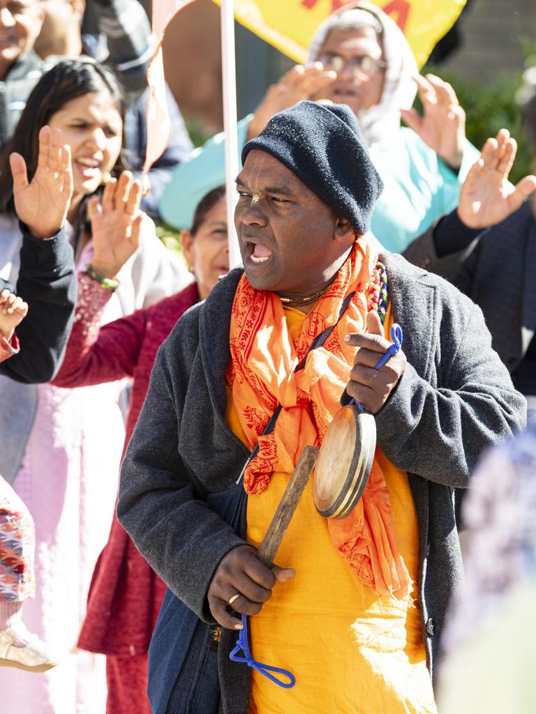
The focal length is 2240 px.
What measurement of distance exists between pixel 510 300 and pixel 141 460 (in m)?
2.38

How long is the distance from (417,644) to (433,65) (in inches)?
510

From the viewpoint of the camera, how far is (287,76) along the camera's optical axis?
7.72 m

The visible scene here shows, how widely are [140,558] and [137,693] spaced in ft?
1.54

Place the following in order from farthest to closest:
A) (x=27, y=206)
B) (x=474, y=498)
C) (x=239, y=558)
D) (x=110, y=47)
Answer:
(x=110, y=47) > (x=27, y=206) > (x=239, y=558) > (x=474, y=498)

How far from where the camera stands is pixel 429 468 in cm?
449

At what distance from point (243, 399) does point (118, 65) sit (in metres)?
5.83

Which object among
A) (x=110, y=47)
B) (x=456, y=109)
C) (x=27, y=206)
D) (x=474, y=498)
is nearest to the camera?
(x=474, y=498)

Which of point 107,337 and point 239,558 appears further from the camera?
point 107,337

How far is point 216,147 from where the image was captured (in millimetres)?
8109

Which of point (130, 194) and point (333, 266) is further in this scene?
point (130, 194)

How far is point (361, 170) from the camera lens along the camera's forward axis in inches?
191

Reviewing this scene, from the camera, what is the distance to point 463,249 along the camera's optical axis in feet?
22.8

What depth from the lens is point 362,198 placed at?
4.89 m

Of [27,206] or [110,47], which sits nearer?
[27,206]

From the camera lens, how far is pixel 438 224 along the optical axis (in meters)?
7.08

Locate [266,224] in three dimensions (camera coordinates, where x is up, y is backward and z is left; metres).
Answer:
(0.28, -4.79, 0.00)

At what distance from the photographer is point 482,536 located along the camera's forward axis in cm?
204

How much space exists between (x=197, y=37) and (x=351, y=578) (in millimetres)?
13867

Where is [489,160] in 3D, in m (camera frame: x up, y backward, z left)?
(0.61, -6.98, -0.69)

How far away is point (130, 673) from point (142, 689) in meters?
0.08

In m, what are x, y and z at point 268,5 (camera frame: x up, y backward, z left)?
(1.41, -8.98, 0.00)

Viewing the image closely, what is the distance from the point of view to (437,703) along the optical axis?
467 cm
